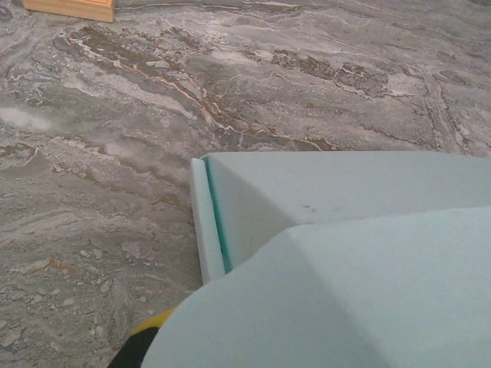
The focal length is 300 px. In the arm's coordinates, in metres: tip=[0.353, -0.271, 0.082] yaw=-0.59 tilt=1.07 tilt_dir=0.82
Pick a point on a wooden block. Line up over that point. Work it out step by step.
Wooden block: at (106, 11)
Going straight down, the gripper lands at: (215, 329)
Error right in the image ≈ -0.104 m
Error up in the image ≈ 0.212 m
Image right, in the arm's axes = (cos(yaw), sin(yaw)) = (cos(-0.59), sin(-0.59)) = (0.831, -0.556)
Image up, in the arm's axes = (-sin(yaw), cos(yaw)) = (0.556, 0.831)
Move = error right * image right + error up * image up = -0.104 * (0.831, -0.556) + 0.212 * (0.556, 0.831) = (0.031, 0.234) m
New position = tip + move = (0.353, -0.271) + (0.031, 0.234) = (0.384, -0.037) m
Length of the move = sqrt(0.031^2 + 0.234^2) = 0.236 m
Lined up before moving (within 0.02 m)? 0.236 >= 0.02, so no
